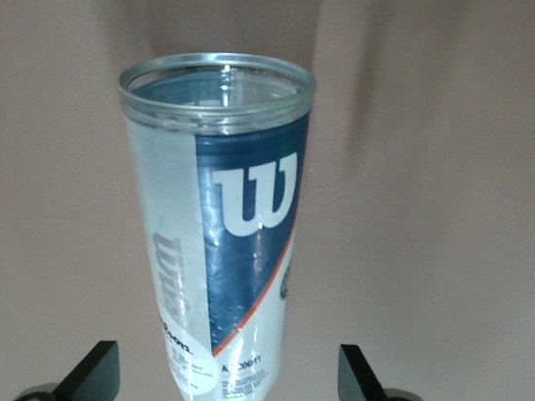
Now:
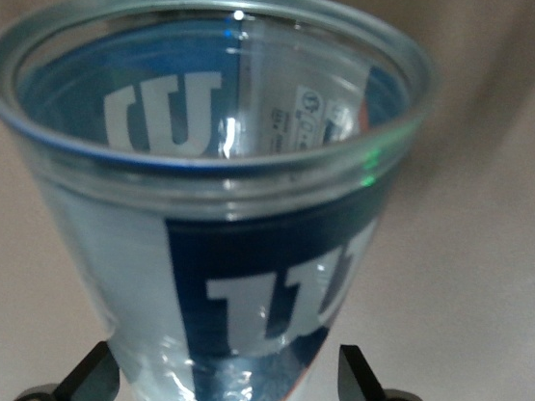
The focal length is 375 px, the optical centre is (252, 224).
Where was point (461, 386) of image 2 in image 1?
[429, 362]
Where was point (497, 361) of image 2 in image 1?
[452, 332]
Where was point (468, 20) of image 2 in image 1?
[355, 67]
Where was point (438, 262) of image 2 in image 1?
[379, 232]
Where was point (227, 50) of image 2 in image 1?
[221, 87]
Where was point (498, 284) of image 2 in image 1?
[429, 251]
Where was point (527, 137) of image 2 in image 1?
[411, 134]
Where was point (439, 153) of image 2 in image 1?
[359, 147]
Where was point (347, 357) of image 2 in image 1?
on the gripper
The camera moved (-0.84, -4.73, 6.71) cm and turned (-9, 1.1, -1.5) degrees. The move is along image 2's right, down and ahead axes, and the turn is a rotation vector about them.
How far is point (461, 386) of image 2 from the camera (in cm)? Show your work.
Same point in image 1: (429, 362)
Lens distortion: small
With the camera's turn undone = (429, 362) rotated by (9, -1.1, 1.5) degrees = (410, 302)
Shift in y = 302 − 386 = -84 px
Pixels from centre = 302 − 224 = 78 px
Depth = (focal length × move down − pixels from centre × move ahead) / shift = (375 × (-4.73) − 78 × 6.71) / (-84) = (-1773.75 − 523.38) / (-84) = -2297.13 / (-84) = 27.3 cm
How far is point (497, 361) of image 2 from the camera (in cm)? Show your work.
Same point in image 1: (452, 332)
Lens distortion: small
With the camera's turn undone = (452, 332) rotated by (9, -1.1, 1.5) degrees = (435, 275)
Shift in y = 275 − 361 = -86 px
Pixels from centre = 275 − 224 = 51 px
Depth = (focal length × move down − pixels from centre × move ahead) / shift = (375 × (-4.73) − 51 × 6.71) / (-86) = (-1773.75 − 342.21) / (-86) = -2115.96 / (-86) = 24.6 cm
